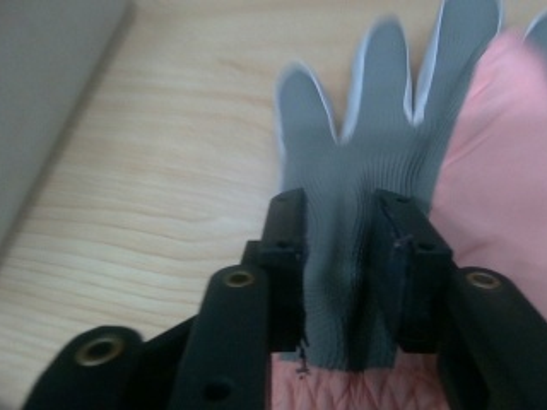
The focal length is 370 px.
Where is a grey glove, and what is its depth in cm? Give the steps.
Location: (383, 156)
Edge pixels: (281, 143), (431, 191)
Size in the image = √((431 − 281)² + (191 − 143)²) = 157 px
Actual size ≈ 6.0 cm
Distance = focal length × actual size ÷ size in the image = 370 × 6.0 ÷ 157 = 14.1 cm
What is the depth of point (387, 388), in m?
0.097
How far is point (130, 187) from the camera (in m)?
0.191
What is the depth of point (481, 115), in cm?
13.1
